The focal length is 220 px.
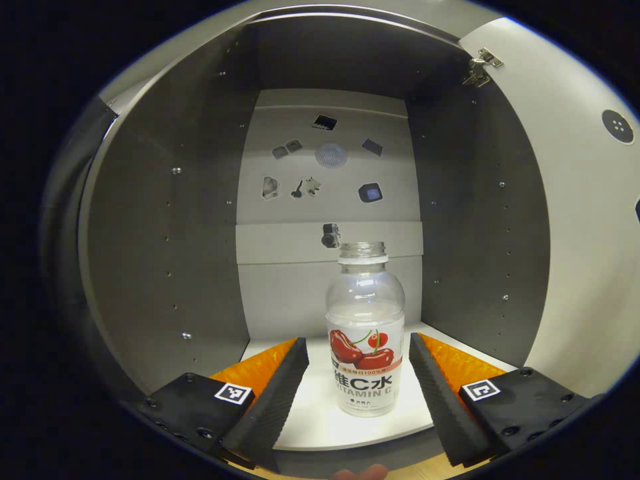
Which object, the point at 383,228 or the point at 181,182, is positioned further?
the point at 383,228

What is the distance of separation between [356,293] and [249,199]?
32.0cm

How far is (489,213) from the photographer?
0.22 meters

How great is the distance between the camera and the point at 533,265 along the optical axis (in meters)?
0.15

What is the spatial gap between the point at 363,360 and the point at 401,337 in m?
0.04

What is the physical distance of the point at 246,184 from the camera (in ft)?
1.29

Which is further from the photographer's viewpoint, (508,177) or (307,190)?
(307,190)

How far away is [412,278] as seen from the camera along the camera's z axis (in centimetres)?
41.5

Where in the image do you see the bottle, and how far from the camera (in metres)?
(365,333), 0.143 metres

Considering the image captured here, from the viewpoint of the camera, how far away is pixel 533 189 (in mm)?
140

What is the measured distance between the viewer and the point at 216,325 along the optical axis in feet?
0.80

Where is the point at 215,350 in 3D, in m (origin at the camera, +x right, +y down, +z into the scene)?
(-0.143, 0.159, 0.219)

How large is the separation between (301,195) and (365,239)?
159 millimetres

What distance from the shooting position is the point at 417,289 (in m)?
0.42

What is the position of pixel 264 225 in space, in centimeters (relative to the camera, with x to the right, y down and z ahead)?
(-10.3, -3.1, 38.4)

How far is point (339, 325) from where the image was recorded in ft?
0.50

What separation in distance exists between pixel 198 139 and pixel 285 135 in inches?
9.90

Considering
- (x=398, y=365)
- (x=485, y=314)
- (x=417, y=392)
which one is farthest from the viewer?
(x=485, y=314)
